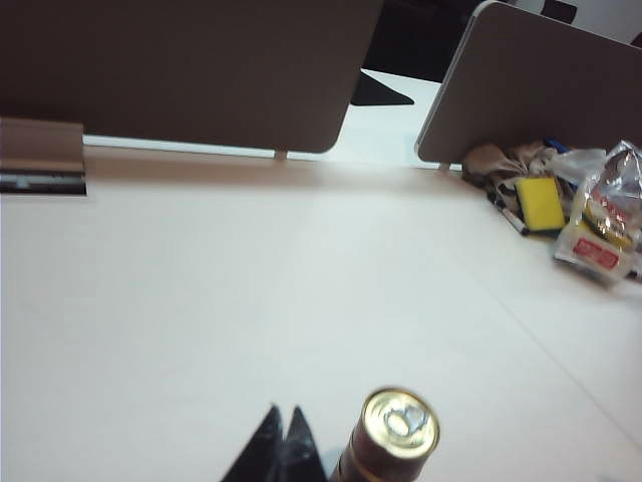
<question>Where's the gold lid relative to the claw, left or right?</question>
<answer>right</answer>
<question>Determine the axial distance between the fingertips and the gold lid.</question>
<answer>14.3 cm</answer>
